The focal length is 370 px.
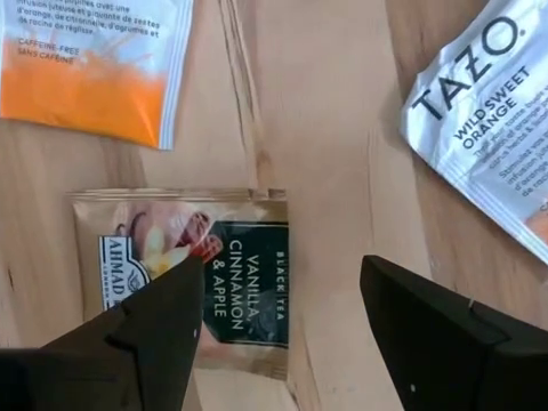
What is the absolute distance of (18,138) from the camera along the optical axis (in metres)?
0.129

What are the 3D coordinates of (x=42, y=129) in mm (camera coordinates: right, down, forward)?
(-82, -27, 128)

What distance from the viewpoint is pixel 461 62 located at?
11.2cm

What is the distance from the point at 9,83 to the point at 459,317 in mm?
151

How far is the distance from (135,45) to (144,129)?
0.027 meters

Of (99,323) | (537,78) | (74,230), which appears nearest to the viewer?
(99,323)

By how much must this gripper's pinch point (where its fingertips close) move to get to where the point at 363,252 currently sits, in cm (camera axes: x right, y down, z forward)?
(2.4, -0.4, 1.3)

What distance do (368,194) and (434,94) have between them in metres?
0.036

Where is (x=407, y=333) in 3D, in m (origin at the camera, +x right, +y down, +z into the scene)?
(0.029, 0.028, 0.083)

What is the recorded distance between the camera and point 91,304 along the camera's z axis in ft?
0.437

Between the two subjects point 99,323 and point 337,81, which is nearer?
point 99,323

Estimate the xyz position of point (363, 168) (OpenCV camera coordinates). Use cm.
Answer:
(2.8, -1.2, 11.9)

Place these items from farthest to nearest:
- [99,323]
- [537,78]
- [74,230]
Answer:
[74,230] > [537,78] > [99,323]

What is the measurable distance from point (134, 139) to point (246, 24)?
52mm

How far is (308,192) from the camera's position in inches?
4.79

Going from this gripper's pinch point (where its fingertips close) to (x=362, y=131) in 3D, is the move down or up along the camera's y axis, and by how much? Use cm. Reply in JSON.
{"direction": "up", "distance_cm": 4.2}

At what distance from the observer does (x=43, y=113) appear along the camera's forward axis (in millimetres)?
125

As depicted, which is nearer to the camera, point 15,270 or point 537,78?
point 537,78

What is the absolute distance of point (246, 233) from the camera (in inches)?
4.85

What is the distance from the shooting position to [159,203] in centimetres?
12.6

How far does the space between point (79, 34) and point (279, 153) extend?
7.8 centimetres

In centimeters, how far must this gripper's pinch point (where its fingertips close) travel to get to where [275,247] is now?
1.5

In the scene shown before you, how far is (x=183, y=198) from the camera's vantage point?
4.93 inches

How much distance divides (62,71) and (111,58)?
18 millimetres

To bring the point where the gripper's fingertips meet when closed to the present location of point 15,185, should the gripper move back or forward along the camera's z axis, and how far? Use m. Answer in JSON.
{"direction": "forward", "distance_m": 0.022}

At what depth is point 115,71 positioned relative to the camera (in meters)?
0.121

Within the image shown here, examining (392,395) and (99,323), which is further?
(392,395)
